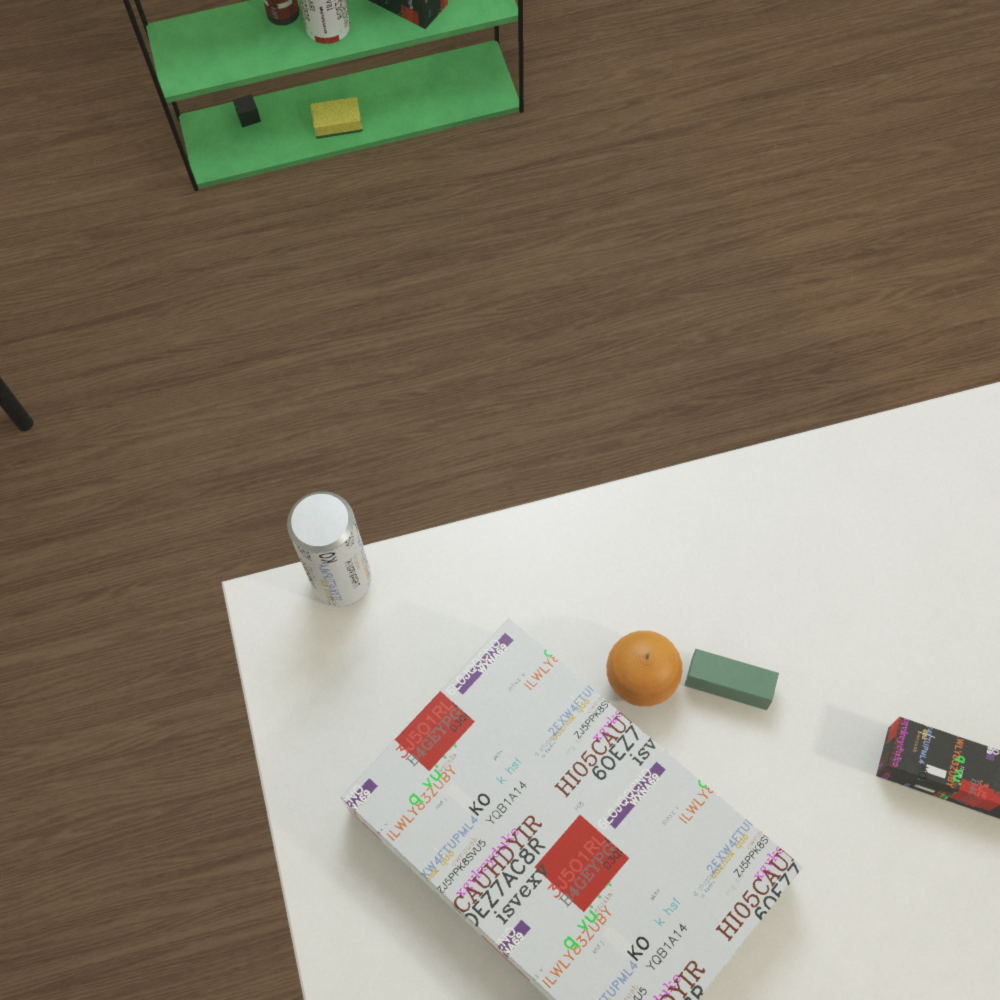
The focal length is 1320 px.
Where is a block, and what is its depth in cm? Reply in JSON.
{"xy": [731, 679], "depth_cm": 109.4}
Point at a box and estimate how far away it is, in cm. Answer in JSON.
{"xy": [568, 832], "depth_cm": 102.1}
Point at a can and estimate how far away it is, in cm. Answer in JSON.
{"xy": [330, 547], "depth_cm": 103.9}
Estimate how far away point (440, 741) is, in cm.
105.2
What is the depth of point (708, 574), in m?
1.163
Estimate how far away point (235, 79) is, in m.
2.200
